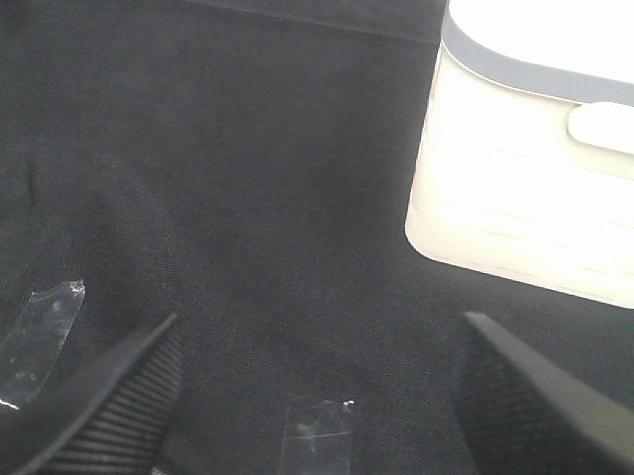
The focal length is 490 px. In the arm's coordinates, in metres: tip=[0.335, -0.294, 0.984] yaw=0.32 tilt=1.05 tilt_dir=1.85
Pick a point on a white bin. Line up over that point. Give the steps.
White bin: pixel (522, 190)
Spot straight below the gripper: below the picture
Error right in the picture ≈ 0.150 m
Error up in the picture ≈ 0.169 m
Picture right, in the arm's axes = (cos(yaw), sin(yaw)) = (cos(0.32), sin(0.32)) = (0.949, 0.315)
Picture up, in the arm's axes = (-sin(yaw), cos(yaw)) = (-0.315, 0.949)
Move = error right * picture right + error up * picture up = 0.150 * (0.949, 0.315) + 0.169 * (-0.315, 0.949) = (0.089, 0.208) m
Target = tip + move = (0.335, -0.294) + (0.089, 0.208) = (0.424, -0.086) m
Distance to move = sqrt(0.089^2 + 0.208^2) = 0.226 m
Lined up before moving (within 0.02 m)? 0.226 >= 0.02, so no
